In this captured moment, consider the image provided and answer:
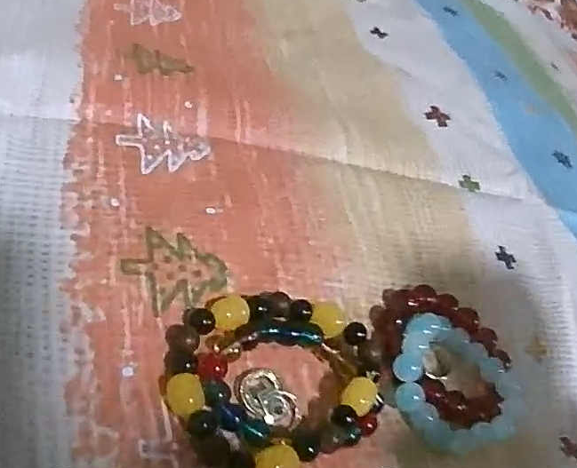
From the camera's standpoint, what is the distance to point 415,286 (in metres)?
0.255

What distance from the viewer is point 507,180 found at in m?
0.360

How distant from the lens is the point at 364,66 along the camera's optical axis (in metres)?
0.377

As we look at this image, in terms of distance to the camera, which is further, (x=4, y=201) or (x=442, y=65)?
(x=442, y=65)

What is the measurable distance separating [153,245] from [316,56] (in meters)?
0.208

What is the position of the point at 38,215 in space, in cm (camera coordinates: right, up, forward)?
(-9.3, 1.0, 19.3)

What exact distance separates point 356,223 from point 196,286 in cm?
9.4

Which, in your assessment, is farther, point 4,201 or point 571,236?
point 571,236

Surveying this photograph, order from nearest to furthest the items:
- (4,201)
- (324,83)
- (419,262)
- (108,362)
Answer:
(108,362) < (4,201) < (419,262) < (324,83)

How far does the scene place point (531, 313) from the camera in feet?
0.930

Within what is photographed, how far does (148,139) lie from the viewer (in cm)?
24.2

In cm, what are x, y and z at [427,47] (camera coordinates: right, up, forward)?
(12.3, 16.7, 45.3)

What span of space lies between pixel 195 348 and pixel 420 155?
204 mm

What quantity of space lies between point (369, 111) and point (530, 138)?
177 mm

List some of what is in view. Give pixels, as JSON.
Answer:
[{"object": "multicolour bead bracelet", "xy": [269, 388]}]

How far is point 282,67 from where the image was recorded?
1.081ft

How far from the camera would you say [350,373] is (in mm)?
203

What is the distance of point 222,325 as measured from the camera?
0.195 metres
